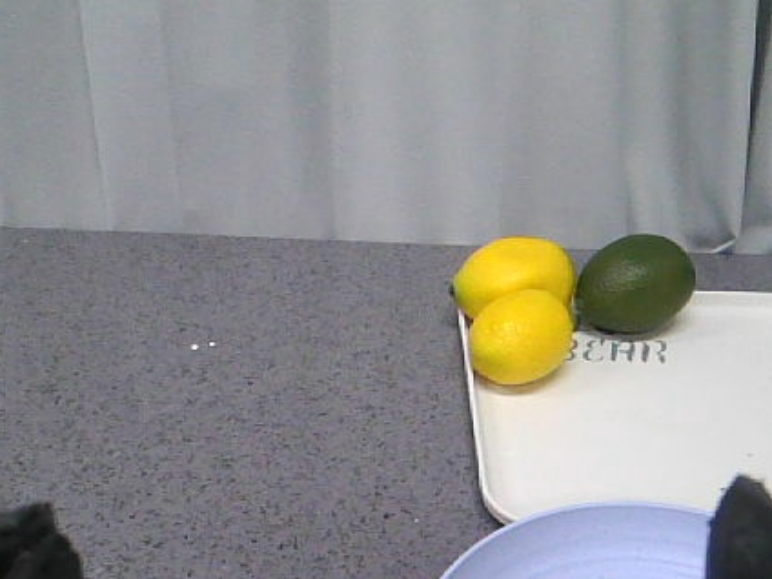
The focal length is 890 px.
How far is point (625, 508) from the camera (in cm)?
42.9
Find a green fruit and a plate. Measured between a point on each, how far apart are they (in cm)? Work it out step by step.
Green fruit: at (636, 284), depth ≈ 59.5 cm
Plate: at (639, 554), depth ≈ 42.5 cm
Difference in the image plane ≈ 15.2 cm
Depth difference = 59.5 - 42.5 = 17.0 cm
Total distance = √(difference in the image plane² + depth difference²) = √(15.2² + 17.0²) = 22.8 cm
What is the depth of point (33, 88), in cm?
66.8
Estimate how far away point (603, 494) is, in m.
0.486
